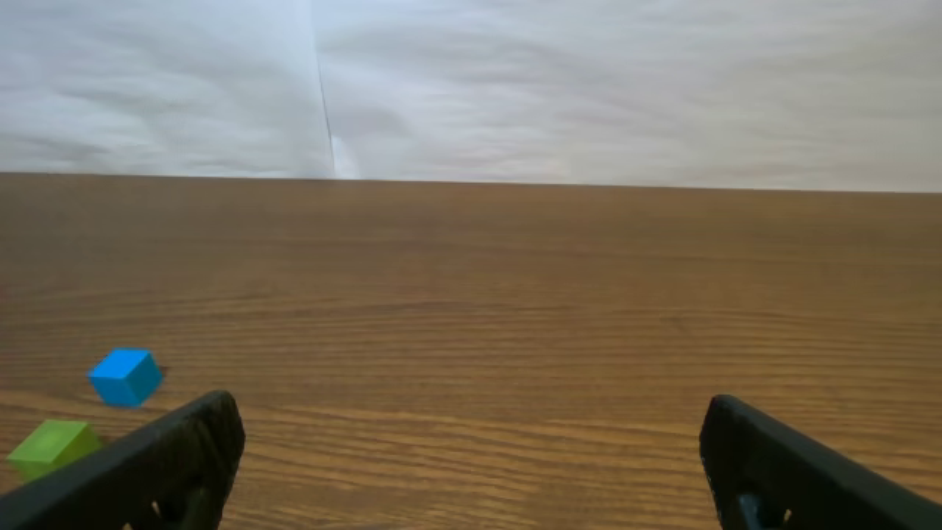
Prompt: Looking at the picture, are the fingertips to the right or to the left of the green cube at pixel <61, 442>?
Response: Right.

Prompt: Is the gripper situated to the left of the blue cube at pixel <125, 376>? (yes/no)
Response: No.

